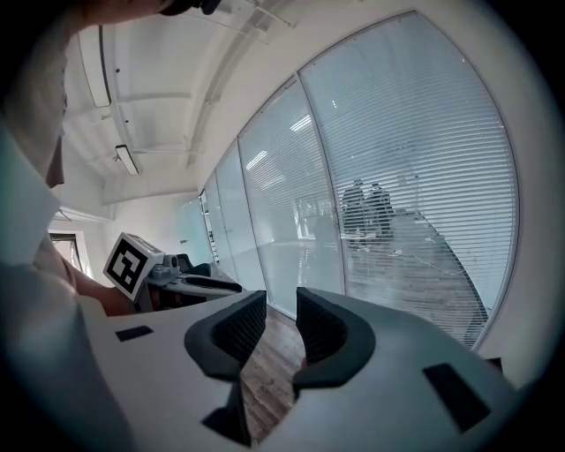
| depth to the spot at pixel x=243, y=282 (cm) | 239 |
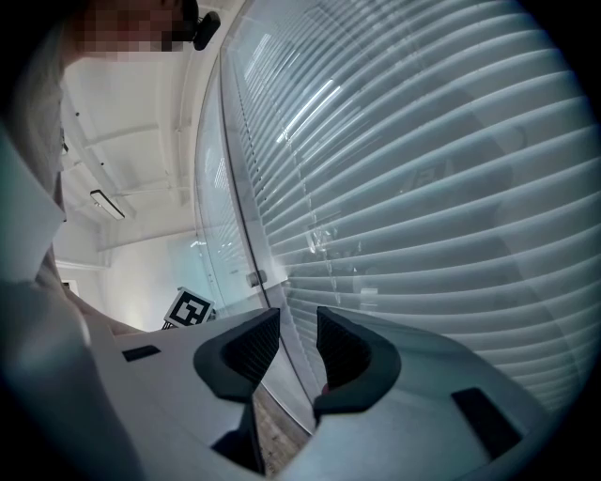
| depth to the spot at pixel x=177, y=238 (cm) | 227 |
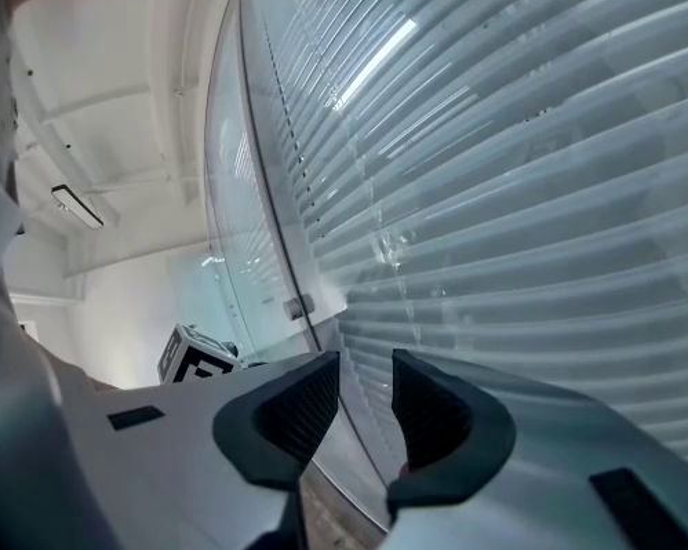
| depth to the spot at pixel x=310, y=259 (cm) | 30 |
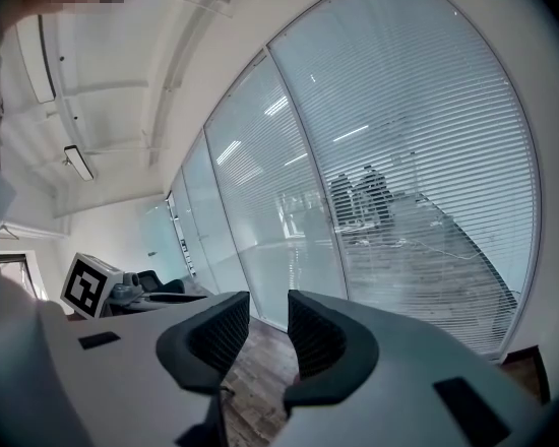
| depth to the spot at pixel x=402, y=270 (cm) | 67 |
